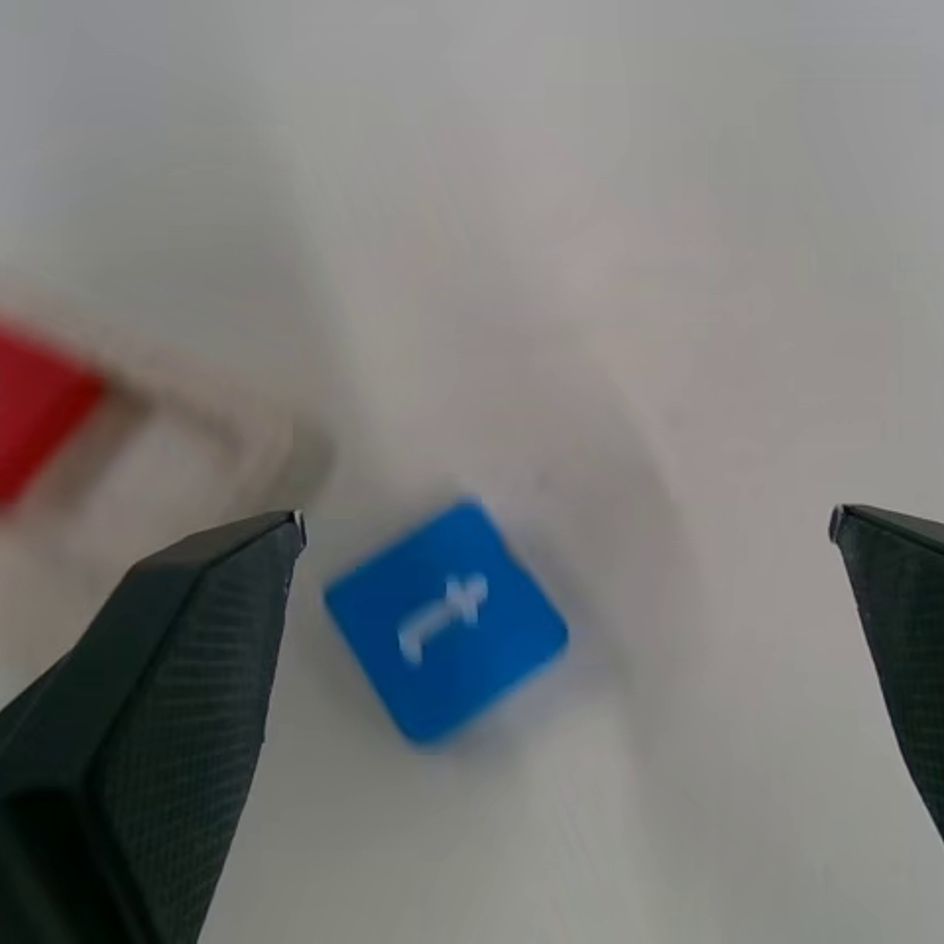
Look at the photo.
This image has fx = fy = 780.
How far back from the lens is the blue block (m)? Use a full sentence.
In this image, the depth of the blue block is roughly 0.135 metres.
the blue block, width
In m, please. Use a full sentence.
The breadth of the blue block is about 0.033 metres.
